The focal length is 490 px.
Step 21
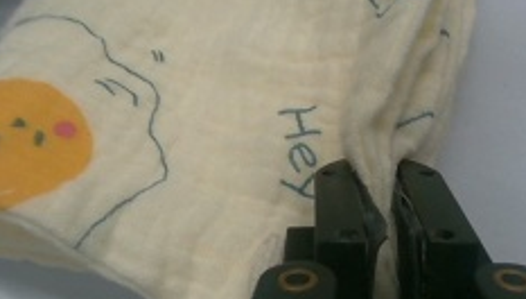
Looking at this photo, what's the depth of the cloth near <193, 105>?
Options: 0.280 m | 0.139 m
0.139 m
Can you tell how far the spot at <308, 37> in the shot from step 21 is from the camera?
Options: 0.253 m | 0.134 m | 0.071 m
0.134 m
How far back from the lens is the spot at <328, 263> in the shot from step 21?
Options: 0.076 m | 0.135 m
0.076 m
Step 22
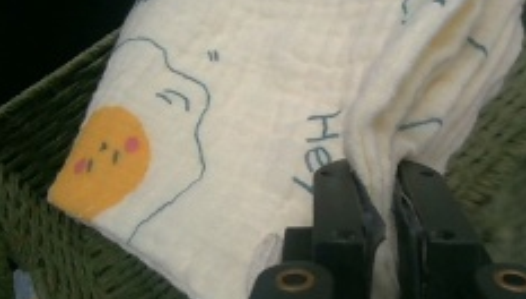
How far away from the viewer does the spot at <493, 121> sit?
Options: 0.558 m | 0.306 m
0.306 m
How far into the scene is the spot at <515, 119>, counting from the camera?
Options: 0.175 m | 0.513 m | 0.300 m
0.300 m
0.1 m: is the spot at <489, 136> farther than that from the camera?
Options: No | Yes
Yes
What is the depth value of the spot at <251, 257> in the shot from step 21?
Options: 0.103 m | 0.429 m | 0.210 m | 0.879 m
0.103 m
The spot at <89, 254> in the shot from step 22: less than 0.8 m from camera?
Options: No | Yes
Yes
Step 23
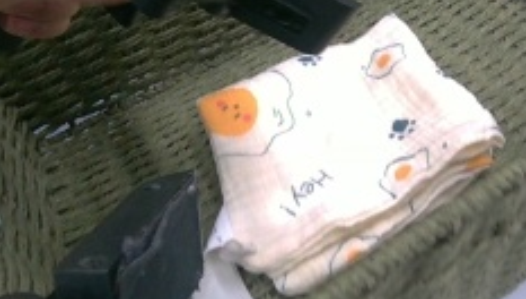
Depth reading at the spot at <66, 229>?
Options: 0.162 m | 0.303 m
0.303 m
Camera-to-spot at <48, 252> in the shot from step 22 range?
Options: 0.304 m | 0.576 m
0.304 m
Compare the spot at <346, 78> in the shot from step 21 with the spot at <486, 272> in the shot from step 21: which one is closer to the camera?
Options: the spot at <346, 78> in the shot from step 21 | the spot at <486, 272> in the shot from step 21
the spot at <486, 272> in the shot from step 21
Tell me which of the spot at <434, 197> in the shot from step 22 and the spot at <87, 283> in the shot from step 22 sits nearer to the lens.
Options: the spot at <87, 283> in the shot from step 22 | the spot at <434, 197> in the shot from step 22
the spot at <434, 197> in the shot from step 22
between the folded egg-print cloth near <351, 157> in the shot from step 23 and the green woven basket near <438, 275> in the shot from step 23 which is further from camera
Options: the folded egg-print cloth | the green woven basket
the folded egg-print cloth
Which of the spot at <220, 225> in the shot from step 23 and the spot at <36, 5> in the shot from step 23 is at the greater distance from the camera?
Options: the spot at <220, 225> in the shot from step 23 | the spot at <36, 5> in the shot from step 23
the spot at <220, 225> in the shot from step 23
